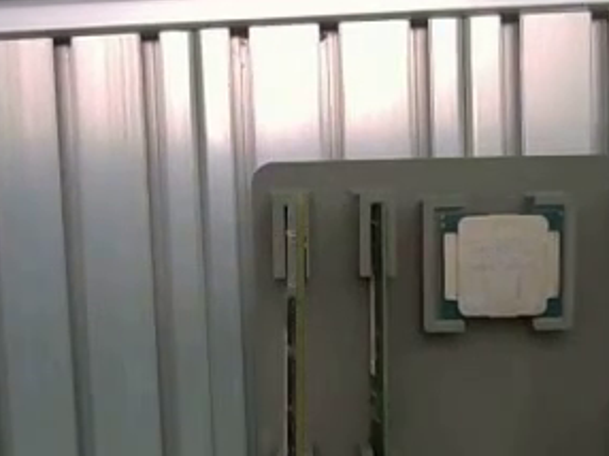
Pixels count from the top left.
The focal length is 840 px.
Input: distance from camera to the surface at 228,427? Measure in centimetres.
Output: In this image, the depth of the surface at 228,427 is roughly 38.3 centimetres.
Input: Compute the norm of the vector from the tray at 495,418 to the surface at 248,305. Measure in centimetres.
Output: Measured point to point, the tray at 495,418 and the surface at 248,305 are 12.2 centimetres apart.
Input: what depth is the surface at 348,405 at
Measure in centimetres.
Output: Along the camera's viewing axis, the surface at 348,405 is 37.2 centimetres out.
